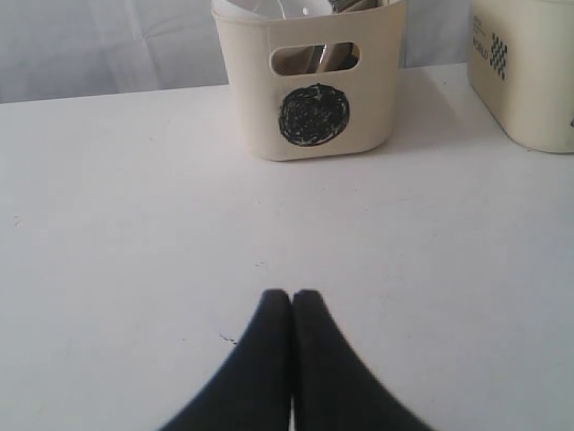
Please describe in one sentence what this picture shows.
The picture shows a mostly empty white surface with two cream-coloured bins towards the back, one of which has a round black design and holds several items, and dark gripper fingers at the bottom.
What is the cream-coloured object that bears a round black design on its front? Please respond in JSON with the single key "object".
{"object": "bin"}
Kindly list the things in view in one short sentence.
In view are two cream bins, some items inside one of them, a white surface and dark gripper fingers.
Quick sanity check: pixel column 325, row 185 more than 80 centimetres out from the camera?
No
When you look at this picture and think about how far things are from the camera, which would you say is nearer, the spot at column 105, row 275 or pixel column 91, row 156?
The spot at column 105, row 275
